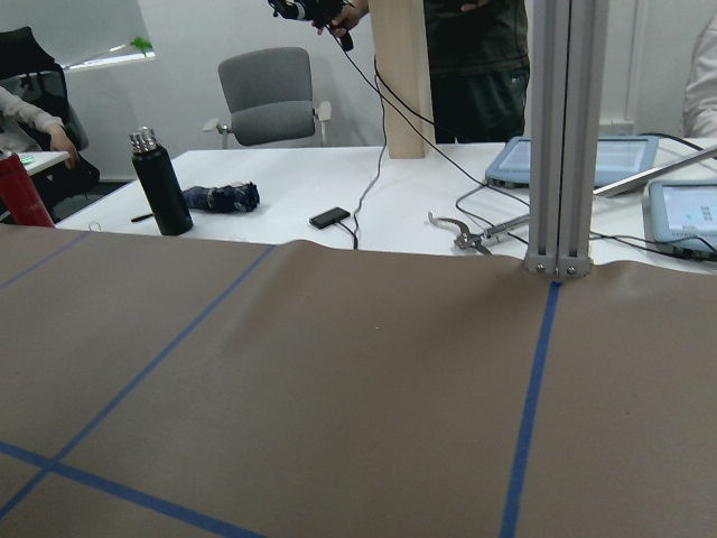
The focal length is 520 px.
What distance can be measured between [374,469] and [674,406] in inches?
9.70

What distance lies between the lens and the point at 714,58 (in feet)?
4.269

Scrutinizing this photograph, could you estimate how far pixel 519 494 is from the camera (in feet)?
1.226

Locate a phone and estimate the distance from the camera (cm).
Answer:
(331, 216), 103.8 cm

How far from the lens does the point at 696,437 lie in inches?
15.25

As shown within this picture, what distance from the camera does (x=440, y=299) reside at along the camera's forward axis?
586 mm

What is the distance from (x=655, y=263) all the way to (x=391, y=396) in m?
0.493

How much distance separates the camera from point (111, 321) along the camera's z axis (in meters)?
0.666

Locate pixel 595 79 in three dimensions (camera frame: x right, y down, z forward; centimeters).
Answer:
(21.2, -16.8, 46.2)

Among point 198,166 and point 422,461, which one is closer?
point 422,461

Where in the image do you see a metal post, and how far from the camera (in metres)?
(559, 135), 0.497 metres

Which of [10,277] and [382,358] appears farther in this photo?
[10,277]

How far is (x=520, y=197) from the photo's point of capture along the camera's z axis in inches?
38.81

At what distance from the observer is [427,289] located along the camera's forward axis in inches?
23.89

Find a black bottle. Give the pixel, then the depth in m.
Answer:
(158, 181), 1.040 m

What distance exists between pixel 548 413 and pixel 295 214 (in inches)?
30.02

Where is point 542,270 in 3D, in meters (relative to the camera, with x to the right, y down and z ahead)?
(0.207, 0.004, 0.582)

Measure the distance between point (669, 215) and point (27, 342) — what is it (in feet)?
3.050

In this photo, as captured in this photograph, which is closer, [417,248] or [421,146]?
[417,248]

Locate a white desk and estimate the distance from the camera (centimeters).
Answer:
(392,181), 116.8 centimeters

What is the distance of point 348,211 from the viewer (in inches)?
42.07
